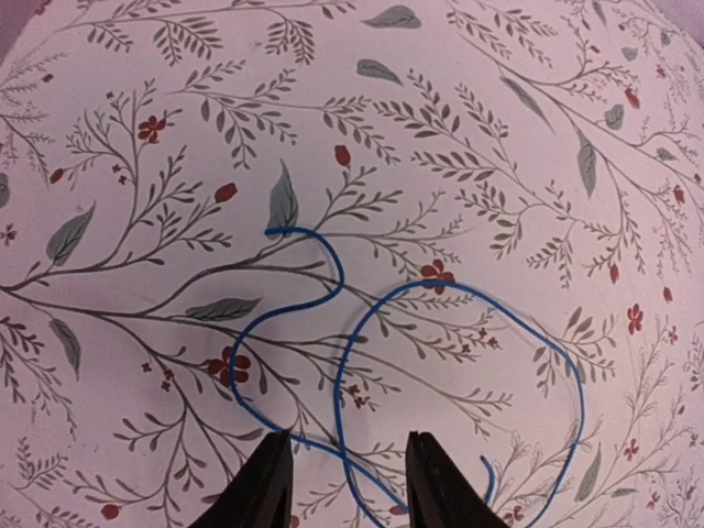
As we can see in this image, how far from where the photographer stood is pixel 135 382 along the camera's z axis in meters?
0.128

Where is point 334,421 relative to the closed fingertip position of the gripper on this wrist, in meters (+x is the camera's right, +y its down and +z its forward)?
(-0.006, 0.012, 0.044)

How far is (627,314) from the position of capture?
0.545 feet

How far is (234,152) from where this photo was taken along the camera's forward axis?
0.146 metres

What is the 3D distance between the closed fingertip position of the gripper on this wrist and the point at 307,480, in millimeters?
57

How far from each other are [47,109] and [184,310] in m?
0.128

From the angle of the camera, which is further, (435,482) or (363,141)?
(363,141)

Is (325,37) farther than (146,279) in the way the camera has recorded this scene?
Yes

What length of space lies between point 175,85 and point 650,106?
302 millimetres

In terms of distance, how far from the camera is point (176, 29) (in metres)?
0.150

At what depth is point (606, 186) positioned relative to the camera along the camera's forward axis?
17.4 centimetres

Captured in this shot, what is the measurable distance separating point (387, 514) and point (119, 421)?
119 millimetres

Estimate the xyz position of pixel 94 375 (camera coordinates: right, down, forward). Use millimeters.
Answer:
(-105, 48, 125)

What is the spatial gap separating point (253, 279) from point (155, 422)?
7.2cm

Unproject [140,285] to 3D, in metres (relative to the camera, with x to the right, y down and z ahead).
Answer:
(-0.083, 0.011, 0.134)

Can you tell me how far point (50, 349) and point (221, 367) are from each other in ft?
0.265

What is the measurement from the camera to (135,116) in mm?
142

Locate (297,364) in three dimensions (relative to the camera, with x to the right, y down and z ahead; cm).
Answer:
(-2.0, 4.1, 13.9)

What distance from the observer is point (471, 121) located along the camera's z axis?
165mm

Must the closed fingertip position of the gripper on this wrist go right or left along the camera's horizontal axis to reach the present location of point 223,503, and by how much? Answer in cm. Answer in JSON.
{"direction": "left", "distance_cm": 2.4}

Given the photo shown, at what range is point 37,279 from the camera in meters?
0.126

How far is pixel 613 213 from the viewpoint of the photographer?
172mm

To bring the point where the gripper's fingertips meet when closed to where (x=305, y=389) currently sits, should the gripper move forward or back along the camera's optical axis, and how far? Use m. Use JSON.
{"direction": "forward", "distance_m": 0.044}

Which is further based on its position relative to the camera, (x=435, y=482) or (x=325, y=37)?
(x=325, y=37)

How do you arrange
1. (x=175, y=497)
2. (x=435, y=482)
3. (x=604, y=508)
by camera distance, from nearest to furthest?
(x=435, y=482), (x=175, y=497), (x=604, y=508)

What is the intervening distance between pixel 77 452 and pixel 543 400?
0.700 feet

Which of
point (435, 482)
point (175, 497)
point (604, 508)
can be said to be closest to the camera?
point (435, 482)
